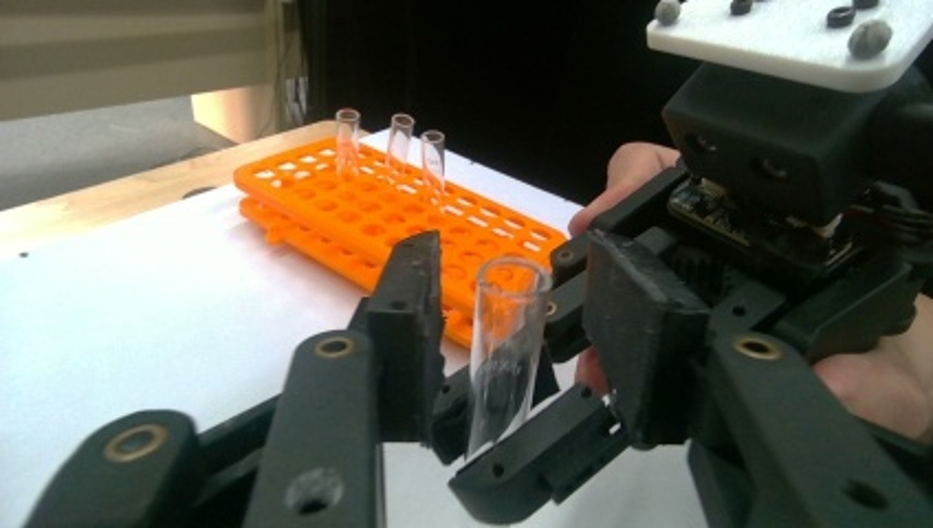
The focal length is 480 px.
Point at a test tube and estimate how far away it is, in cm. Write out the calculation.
Pixel: (502, 381)
Edge pixels: (471, 355), (536, 364)
Size in pixels = sqrt((536 - 471)^2 + (364 - 355)^2) = 66 px
True size: about 1.5 cm
Depth = focal length * true size / size in pixels = 480 * 1.5 / 66 = 10.9 cm
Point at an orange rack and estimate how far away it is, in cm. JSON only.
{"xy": [342, 214], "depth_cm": 34.3}
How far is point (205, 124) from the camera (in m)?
2.060
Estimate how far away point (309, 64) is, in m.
1.371
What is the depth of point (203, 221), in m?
0.389
